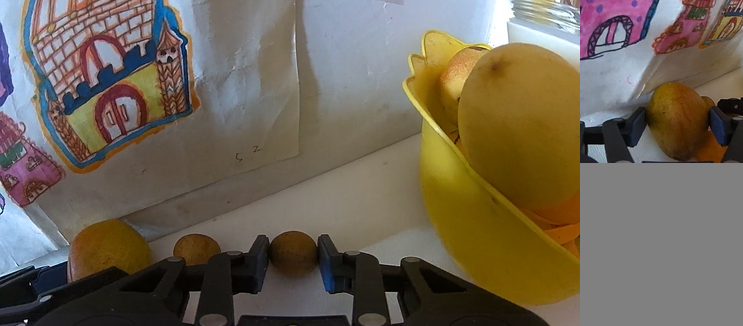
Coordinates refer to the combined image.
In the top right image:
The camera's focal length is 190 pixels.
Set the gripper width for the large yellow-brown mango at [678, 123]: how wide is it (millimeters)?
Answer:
51 millimeters.
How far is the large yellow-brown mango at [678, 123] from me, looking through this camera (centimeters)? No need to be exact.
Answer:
12 centimeters.
